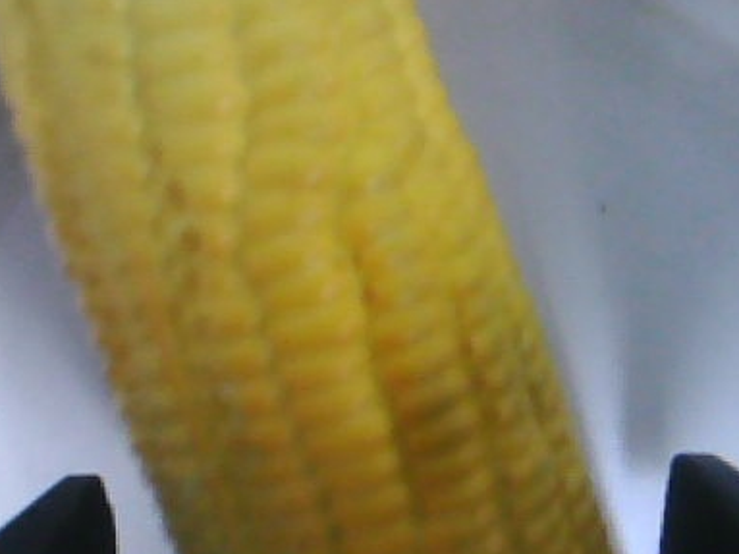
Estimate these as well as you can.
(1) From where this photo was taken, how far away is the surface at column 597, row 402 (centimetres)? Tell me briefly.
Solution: About 13.8 centimeters from the camera.
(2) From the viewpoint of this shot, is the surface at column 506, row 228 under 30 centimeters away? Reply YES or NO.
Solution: YES.
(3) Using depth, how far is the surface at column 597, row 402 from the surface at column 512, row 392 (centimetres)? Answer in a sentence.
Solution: It comes to 3.9 centimeters.
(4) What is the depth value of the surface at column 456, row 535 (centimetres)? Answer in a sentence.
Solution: It's roughly 10.3 centimeters from the lens.
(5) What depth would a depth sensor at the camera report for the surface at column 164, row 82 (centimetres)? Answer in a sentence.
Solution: I'd say 9.1 centimeters.
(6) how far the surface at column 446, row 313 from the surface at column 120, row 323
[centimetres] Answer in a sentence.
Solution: They're about 3.4 centimeters apart.
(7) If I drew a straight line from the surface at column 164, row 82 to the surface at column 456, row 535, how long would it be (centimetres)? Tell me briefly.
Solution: 5.6 centimeters or so.
